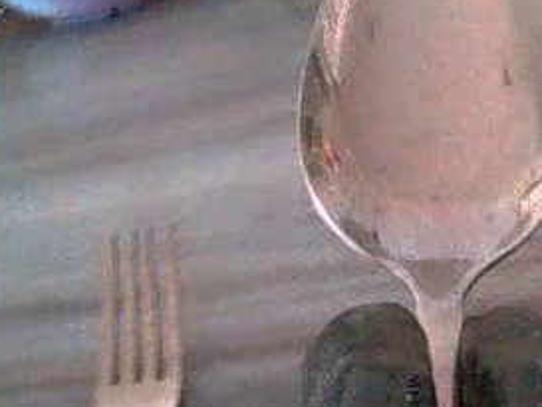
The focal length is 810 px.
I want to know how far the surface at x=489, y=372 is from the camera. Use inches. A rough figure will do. 3
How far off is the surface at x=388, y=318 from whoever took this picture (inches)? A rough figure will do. 4
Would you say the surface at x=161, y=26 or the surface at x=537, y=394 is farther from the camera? surface at x=161, y=26
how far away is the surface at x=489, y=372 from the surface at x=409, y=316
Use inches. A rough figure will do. 1
